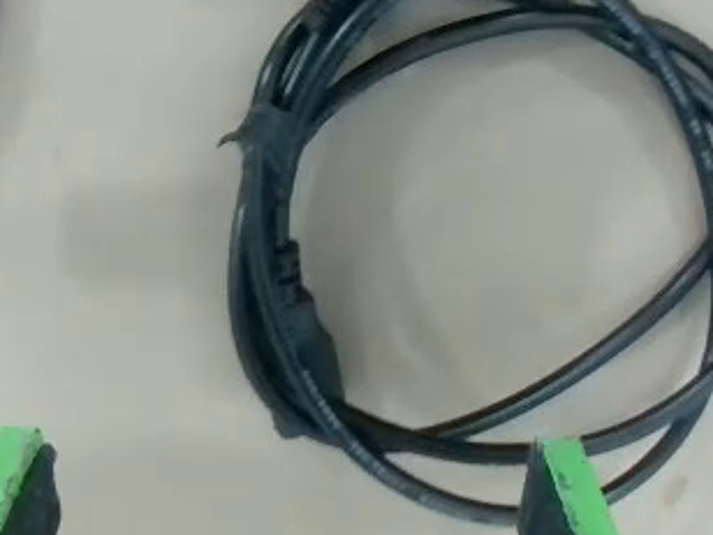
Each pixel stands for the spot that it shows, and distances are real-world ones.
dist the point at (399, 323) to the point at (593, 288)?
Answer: 0.061 metres
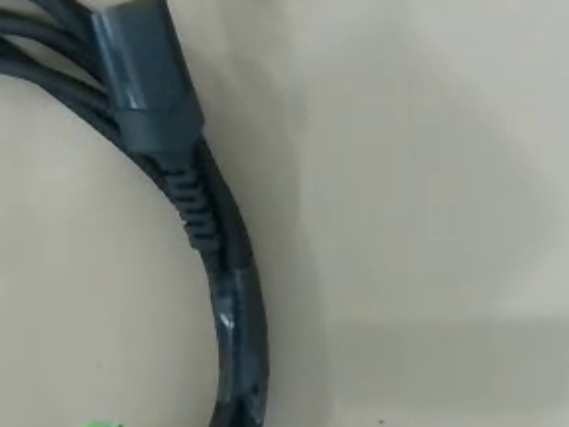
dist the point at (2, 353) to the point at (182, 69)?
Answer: 0.099 metres
